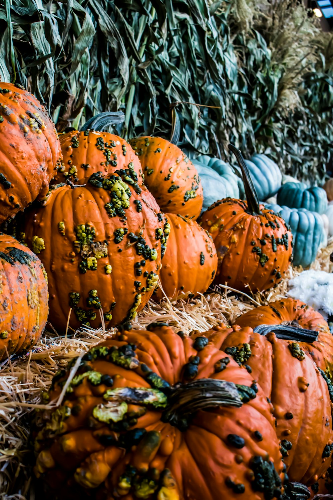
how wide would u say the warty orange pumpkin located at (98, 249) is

0.268 m

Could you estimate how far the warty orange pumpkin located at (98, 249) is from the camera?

0.897 m

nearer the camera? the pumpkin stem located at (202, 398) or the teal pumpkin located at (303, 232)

The pumpkin stem

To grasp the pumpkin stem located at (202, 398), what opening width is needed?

0.033 m

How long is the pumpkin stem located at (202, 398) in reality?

0.107 m

